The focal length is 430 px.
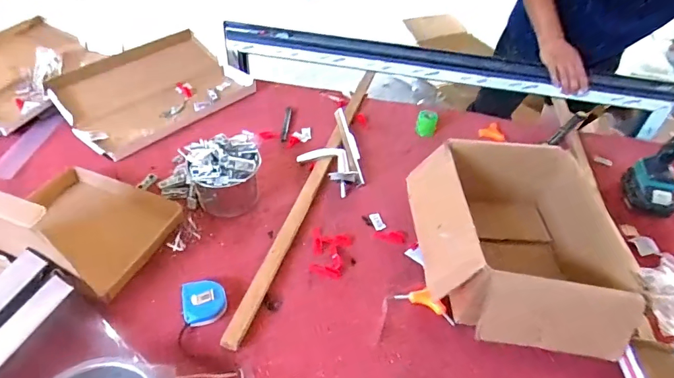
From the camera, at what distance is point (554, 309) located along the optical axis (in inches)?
24.13

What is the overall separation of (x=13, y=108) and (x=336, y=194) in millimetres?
801

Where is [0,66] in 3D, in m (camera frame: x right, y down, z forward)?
(-0.935, -0.342, 1.192)

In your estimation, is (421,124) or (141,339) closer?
(141,339)

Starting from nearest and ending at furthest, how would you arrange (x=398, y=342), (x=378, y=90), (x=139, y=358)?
(x=139, y=358) < (x=398, y=342) < (x=378, y=90)

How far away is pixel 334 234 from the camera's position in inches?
32.05

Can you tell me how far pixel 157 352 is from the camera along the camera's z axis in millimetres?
628

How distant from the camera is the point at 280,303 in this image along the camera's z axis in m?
0.71

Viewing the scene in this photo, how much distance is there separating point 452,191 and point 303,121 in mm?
490

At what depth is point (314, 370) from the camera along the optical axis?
2.076ft

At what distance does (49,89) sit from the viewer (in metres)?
1.00

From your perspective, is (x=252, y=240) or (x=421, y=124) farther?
(x=421, y=124)

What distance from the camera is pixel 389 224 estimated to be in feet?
2.81

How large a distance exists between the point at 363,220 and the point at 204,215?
0.31 metres

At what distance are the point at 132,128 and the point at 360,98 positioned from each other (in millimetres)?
571

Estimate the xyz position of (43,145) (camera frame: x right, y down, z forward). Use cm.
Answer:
(-63.5, -9.5, 92.7)

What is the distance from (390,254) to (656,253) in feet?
1.68

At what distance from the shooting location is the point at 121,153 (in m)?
0.94

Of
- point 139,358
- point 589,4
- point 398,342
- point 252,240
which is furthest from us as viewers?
point 589,4

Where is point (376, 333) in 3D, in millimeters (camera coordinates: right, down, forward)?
(63, 231, 683)

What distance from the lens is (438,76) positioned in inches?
49.00

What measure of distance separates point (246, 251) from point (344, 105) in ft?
1.69
